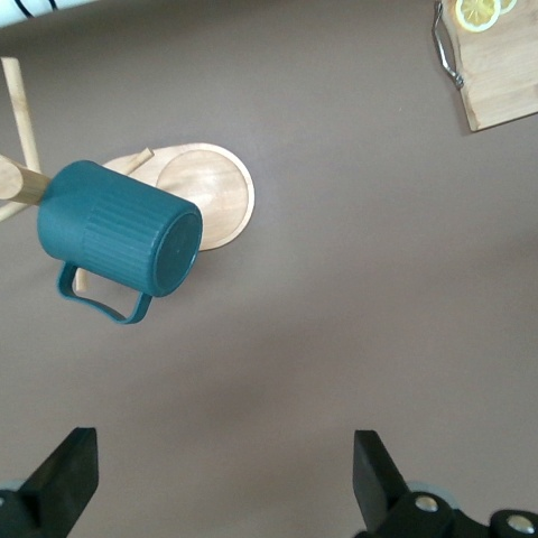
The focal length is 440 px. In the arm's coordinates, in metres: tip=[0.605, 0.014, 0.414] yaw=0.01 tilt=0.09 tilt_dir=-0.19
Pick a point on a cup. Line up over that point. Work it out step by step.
Cup: at (120, 238)
Spot straight below the gripper: (220, 288)
Offset right in the picture ≈ -0.069 m
Offset up in the picture ≈ 0.074 m
Picture right, in the arm's axes = (cos(yaw), sin(yaw)) = (cos(0.01), sin(0.01)) = (1.000, 0.010)
Picture up, in the arm's axes = (-sin(yaw), cos(yaw)) = (-0.010, 1.000)
Move = offset right · picture right + offset up · picture up = -0.069 · (1.000, 0.010) + 0.074 · (-0.010, 1.000) = (-0.070, 0.073) m
Target = tip + move = (0.605, 0.014) + (-0.070, 0.073) = (0.535, 0.087) m
Distance to move = √((-0.070)² + 0.073²) = 0.101 m
Lined up before the move (within 0.02 m)? 0.101 ≥ 0.02, so no
